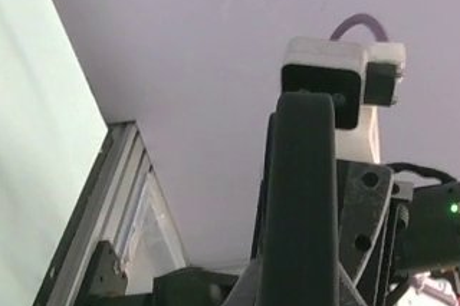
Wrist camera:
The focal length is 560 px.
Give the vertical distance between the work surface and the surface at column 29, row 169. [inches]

~0.0in

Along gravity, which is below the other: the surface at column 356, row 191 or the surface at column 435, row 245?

The surface at column 356, row 191

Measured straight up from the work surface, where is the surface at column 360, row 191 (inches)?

~10.8in

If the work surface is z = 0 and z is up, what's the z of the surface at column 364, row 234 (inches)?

~10.8in

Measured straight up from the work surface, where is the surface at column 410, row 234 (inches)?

~12.0in

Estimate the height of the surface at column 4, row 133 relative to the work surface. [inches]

~0.0in

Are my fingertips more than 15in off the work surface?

No

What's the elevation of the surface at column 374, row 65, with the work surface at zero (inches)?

~11.5in

